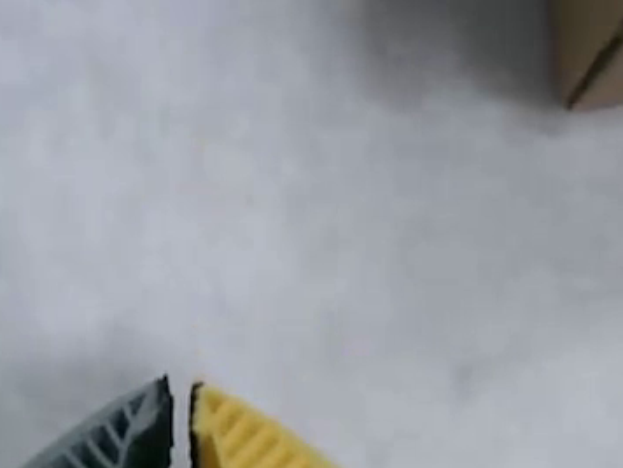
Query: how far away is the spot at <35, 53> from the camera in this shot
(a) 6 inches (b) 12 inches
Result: (a)
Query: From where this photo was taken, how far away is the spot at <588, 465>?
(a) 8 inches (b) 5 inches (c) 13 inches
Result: (b)
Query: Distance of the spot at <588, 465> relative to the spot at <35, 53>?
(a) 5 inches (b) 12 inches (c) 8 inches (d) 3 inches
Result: (a)
